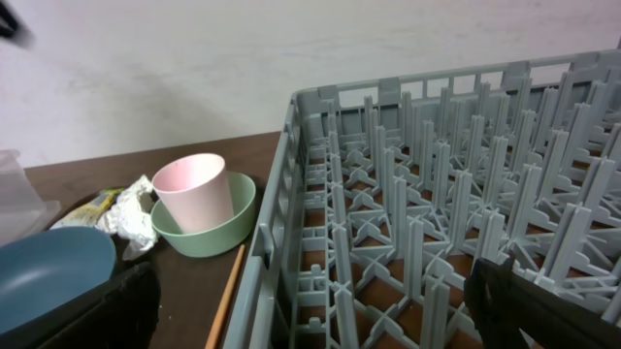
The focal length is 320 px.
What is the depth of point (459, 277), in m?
0.26
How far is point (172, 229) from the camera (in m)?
0.34
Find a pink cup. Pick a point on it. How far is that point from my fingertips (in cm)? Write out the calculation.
Where the fingertips would meet: pixel (307, 288), depth: about 9.5 cm
Pink cup: pixel (201, 205), depth: about 30.9 cm
Forward = object depth - fingertip depth = 30.9 - 9.5 = 21.4 cm
Right of the fingertips: about -10.4 cm
Down from the fingertips: about -0.4 cm
Straight-line distance = sqrt(forward^2 + right^2 + down^2) = sqrt(21.4^2 + (-10.4)^2 + (-0.4)^2) = 23.8 cm
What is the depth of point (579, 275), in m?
0.26
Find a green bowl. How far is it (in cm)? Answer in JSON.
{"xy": [204, 243], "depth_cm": 31.6}
